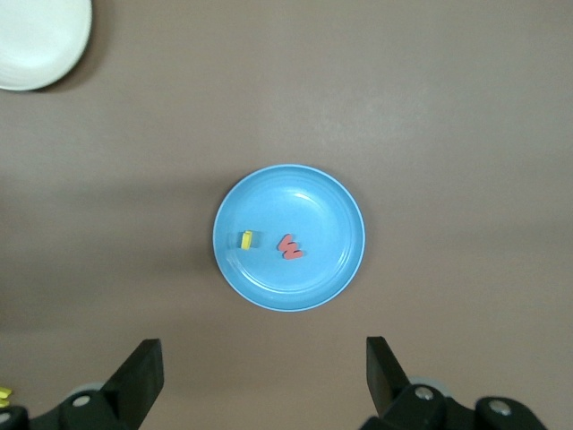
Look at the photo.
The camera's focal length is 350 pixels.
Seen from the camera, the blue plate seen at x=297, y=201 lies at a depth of 46 centimeters.
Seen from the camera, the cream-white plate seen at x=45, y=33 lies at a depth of 43 centimeters.
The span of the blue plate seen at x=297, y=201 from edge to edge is 20 centimeters.
